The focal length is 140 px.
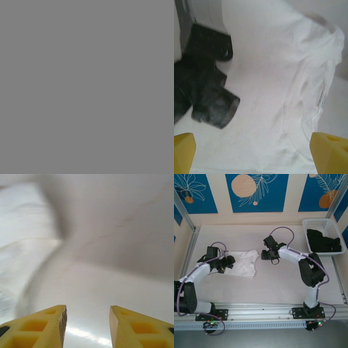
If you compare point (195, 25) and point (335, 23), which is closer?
point (195, 25)

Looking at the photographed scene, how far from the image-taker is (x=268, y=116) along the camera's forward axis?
0.198m

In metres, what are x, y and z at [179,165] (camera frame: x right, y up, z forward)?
(-0.044, -0.043, 0.074)

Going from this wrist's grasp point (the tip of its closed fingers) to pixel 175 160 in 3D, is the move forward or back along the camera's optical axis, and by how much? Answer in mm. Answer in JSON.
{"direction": "back", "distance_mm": 24}

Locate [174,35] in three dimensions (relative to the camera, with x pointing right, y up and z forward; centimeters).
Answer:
(-8.0, 4.8, 12.4)

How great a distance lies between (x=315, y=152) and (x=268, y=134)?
11.5cm

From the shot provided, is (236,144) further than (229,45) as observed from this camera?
Yes

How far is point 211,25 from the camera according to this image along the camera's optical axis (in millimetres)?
143

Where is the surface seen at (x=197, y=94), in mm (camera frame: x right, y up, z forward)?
(-55, -6, 119)

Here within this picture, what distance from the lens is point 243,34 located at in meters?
0.165

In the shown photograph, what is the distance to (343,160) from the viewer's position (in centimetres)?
6.5

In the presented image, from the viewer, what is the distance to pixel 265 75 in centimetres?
18.8

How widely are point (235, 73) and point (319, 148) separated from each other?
0.113 meters

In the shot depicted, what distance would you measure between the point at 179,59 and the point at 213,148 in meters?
0.102

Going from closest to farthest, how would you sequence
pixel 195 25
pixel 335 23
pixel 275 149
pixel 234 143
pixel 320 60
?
pixel 195 25, pixel 234 143, pixel 275 149, pixel 320 60, pixel 335 23

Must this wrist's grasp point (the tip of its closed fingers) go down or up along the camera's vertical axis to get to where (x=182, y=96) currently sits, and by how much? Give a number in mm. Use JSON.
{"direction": "up", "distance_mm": 27}

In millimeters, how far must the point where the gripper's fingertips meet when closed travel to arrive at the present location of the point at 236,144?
90

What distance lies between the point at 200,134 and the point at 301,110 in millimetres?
155

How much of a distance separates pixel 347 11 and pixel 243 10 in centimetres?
23.9

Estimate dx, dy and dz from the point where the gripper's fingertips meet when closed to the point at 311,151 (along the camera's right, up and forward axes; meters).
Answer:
(0.039, -0.008, 0.003)

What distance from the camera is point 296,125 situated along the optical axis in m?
0.230

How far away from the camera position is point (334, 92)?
0.291m

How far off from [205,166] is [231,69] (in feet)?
0.364

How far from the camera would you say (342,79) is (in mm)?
304

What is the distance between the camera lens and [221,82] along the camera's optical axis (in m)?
0.130

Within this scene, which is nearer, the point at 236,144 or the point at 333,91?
the point at 236,144

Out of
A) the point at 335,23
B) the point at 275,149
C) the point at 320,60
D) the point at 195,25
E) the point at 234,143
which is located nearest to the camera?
the point at 195,25
